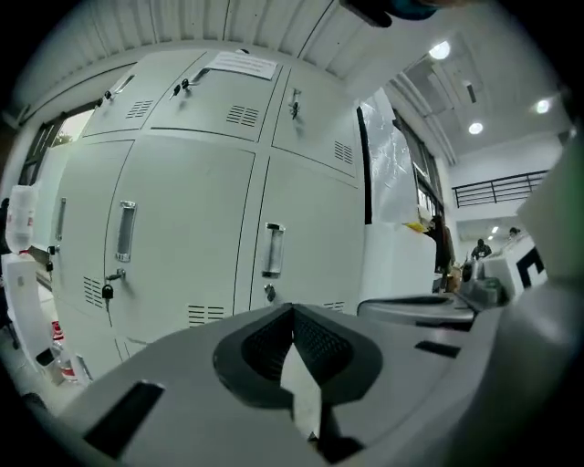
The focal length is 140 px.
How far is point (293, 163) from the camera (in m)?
0.30
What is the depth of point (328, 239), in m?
0.33
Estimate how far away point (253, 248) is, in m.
0.26
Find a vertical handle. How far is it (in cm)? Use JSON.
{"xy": [275, 231], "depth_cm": 27.9}
